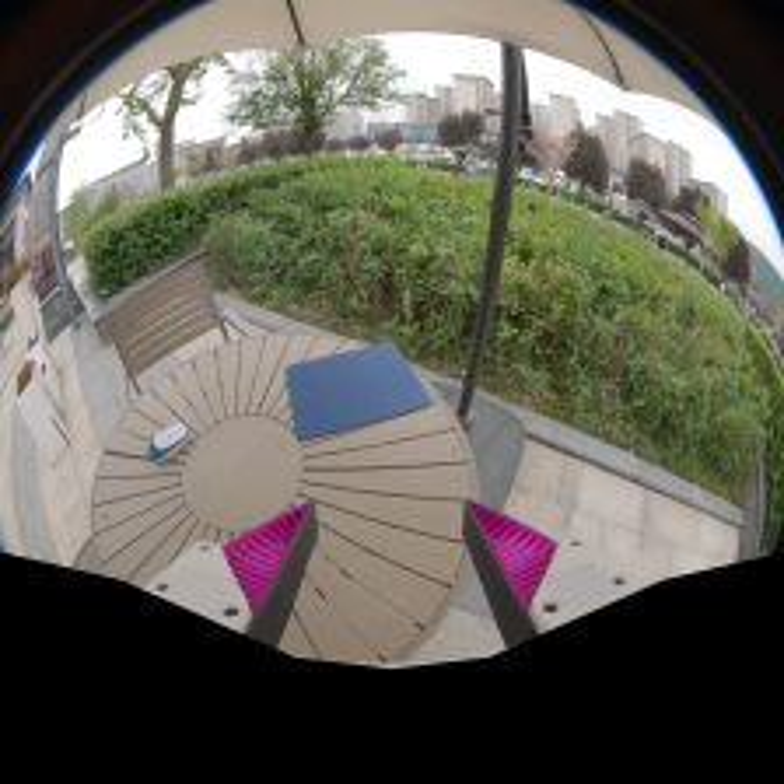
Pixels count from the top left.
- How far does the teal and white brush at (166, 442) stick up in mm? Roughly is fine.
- I'd say 28 millimetres.
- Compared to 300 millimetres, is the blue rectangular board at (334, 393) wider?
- no
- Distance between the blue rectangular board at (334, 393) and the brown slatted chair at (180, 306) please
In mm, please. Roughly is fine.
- Somewhere around 843 millimetres.
